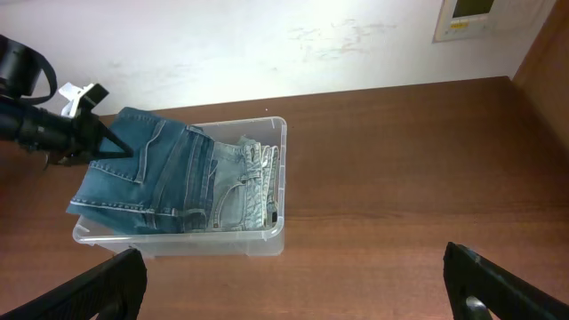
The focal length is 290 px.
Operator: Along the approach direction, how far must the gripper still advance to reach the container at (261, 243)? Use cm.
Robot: The gripper's remaining advance to be level with the container at (261, 243) is 32.7cm.
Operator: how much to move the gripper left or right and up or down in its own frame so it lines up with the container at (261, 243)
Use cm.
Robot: To line the gripper up with the container at (261, 243) in its own frame, it should move 3.7cm left and 27.3cm down.
